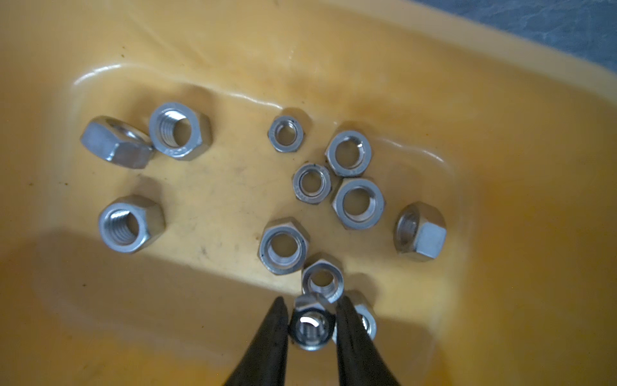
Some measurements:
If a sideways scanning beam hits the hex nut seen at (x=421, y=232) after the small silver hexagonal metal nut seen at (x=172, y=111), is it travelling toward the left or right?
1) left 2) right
2
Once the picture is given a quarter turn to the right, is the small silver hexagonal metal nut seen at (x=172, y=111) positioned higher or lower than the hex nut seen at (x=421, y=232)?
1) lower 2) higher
2
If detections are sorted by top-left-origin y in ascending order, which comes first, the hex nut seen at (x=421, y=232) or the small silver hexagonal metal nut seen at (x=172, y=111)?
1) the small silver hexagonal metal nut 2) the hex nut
1
